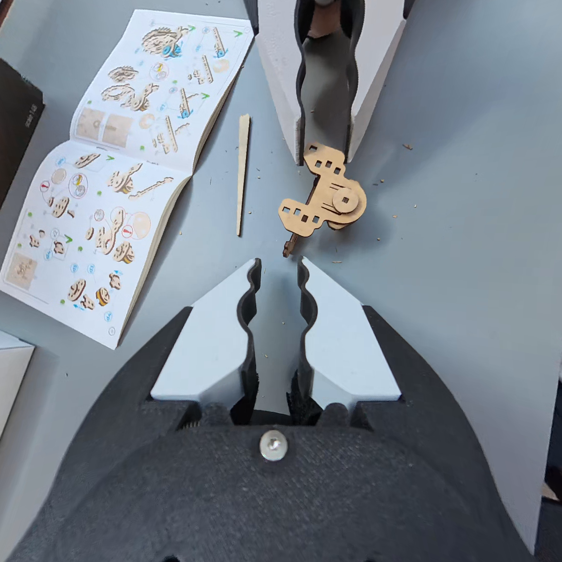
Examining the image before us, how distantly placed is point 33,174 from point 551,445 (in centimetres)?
60.6

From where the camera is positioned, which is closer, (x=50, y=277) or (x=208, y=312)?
(x=208, y=312)

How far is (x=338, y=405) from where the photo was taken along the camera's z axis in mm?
60

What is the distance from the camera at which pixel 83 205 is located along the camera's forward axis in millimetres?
199

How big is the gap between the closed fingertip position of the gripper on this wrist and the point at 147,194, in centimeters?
12.5

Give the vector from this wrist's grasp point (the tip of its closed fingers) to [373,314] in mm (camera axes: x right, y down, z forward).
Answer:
(36, 27, -63)

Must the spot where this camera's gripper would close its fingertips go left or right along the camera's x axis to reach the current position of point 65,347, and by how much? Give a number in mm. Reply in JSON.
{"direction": "left", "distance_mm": 176}

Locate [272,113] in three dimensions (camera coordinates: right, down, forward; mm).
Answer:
(-7, -139, 195)

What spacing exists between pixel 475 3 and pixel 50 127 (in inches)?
15.24

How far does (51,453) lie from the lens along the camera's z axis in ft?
0.591

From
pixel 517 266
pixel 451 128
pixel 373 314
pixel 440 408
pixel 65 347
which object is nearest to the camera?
pixel 440 408

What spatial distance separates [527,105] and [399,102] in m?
0.081

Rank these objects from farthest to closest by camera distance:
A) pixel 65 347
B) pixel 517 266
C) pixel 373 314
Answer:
pixel 65 347, pixel 517 266, pixel 373 314

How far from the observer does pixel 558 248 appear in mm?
143

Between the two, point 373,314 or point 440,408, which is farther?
point 373,314

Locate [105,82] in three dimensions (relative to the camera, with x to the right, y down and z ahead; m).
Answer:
(-0.169, -0.191, 0.227)

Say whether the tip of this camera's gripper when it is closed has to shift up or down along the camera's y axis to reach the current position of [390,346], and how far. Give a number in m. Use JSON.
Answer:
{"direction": "down", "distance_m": 0.036}

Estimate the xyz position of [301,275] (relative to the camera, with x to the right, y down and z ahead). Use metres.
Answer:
(0.011, -0.003, 0.125)

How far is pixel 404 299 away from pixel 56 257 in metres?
0.279

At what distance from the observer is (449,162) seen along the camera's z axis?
0.535 ft

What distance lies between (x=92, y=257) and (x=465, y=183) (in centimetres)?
28.6

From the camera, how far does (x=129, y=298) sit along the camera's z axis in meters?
0.184

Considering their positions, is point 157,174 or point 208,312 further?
point 157,174

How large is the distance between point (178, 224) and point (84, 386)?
147 mm

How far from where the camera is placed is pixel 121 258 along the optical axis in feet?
0.618

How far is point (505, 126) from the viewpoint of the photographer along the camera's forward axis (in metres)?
0.160

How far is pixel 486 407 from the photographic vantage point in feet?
0.448
